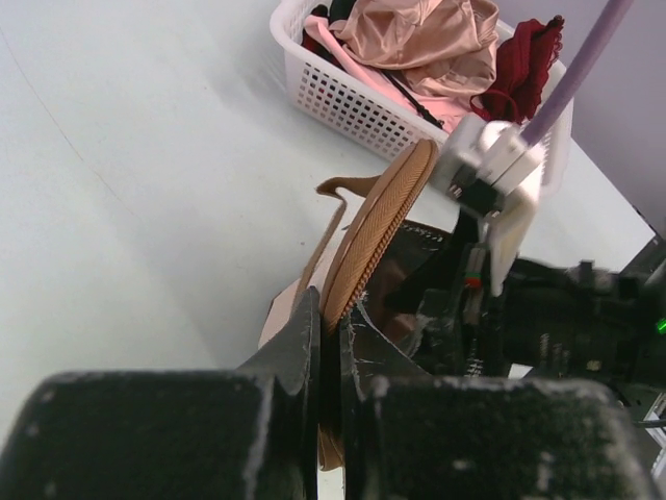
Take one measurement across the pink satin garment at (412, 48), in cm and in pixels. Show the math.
True size ≈ 16.7 cm
Edge pixels: (344, 48), (495, 48)
Size in the image = 495 − 344 = 151 px
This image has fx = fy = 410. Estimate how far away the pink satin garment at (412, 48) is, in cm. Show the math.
Distance = focal length × true size ÷ size in the image = 410 × 16.7 ÷ 151 = 45.3 cm
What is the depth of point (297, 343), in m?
0.095
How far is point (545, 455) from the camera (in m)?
0.031
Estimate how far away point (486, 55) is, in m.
0.445
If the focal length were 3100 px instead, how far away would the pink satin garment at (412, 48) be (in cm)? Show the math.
Distance = focal length × true size ÷ size in the image = 3100 × 16.7 ÷ 151 = 342.8 cm
